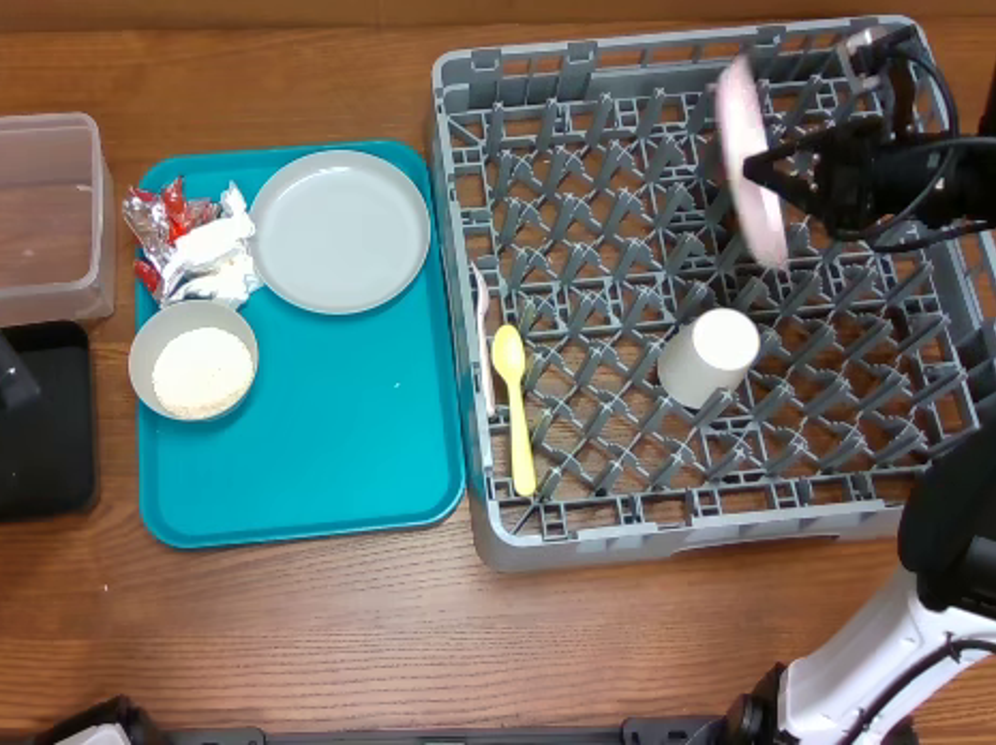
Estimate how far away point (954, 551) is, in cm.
49.0
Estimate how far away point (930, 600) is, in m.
0.518
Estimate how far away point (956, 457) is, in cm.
50.5
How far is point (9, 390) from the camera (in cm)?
62.7
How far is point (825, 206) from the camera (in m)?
0.702
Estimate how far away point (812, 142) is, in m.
0.697
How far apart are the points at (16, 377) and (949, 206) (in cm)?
62.7
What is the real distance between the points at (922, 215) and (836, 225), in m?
0.055
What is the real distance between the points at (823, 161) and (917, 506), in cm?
28.0
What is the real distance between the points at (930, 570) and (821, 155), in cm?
31.9
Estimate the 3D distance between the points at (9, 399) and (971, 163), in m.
0.642
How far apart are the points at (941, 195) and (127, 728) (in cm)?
66.6
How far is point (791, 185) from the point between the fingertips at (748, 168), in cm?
3.4
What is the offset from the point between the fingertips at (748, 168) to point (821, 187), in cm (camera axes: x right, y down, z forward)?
3.5, 2.4, -4.9
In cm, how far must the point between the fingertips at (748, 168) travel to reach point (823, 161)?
6.6
